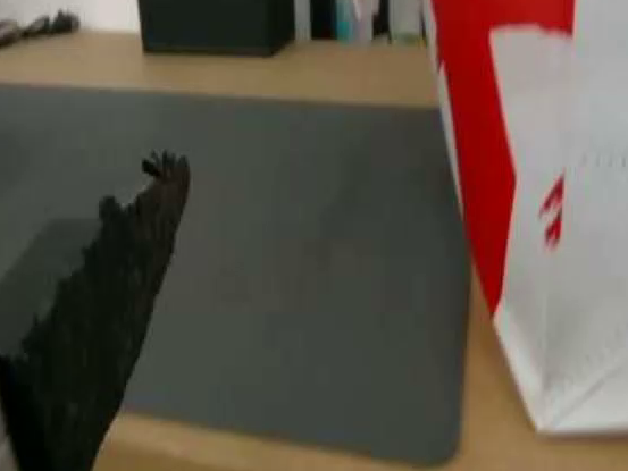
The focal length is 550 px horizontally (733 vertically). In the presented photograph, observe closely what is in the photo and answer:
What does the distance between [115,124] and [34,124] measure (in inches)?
3.51

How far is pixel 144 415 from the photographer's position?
0.26 meters

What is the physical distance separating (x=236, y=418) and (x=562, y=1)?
185mm

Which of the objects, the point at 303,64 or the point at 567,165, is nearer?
the point at 567,165

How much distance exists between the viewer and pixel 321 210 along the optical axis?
1.310 ft

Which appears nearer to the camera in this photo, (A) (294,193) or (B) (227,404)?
(B) (227,404)

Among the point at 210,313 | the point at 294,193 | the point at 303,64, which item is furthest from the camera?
the point at 303,64

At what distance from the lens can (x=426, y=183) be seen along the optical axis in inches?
16.50

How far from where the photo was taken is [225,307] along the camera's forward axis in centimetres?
31.9

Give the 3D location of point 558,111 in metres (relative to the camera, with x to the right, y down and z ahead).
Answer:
(0.091, -0.034, 0.196)

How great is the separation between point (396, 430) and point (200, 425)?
8.5 cm

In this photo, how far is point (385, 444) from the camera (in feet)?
0.77

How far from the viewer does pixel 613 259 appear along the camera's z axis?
20.3cm

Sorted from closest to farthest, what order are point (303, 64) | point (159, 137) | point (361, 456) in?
point (361, 456) < point (159, 137) < point (303, 64)

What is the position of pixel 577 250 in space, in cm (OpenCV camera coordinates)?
(10.3, 0.4, 20.7)

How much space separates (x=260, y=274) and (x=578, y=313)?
0.19 metres

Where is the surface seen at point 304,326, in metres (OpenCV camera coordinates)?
(-0.003, 0.035, 0.299)

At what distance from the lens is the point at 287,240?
0.37m

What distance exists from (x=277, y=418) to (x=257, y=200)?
185 mm

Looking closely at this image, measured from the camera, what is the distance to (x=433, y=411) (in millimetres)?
244

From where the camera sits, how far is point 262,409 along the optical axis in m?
0.26

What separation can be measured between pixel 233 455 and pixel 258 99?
423 millimetres

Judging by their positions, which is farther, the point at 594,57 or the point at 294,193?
the point at 294,193
